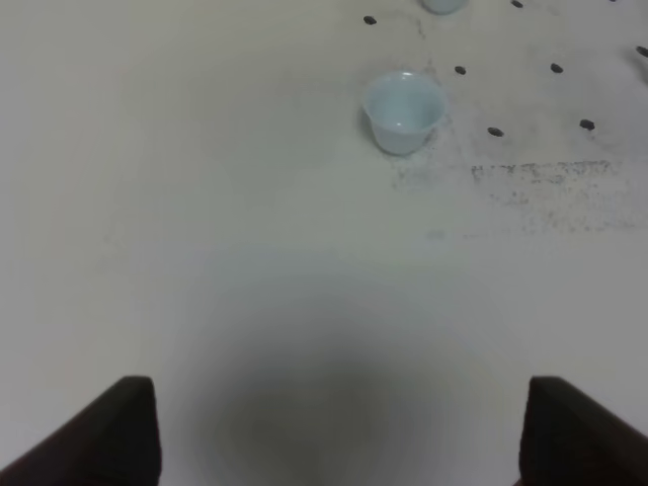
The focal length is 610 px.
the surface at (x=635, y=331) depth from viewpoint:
37 cm
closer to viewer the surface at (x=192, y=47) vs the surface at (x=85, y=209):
the surface at (x=85, y=209)
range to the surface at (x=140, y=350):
36 cm
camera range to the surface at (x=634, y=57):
51 cm
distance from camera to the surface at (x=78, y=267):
39 cm
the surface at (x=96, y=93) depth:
48 cm
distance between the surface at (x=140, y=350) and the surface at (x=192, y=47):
27 cm
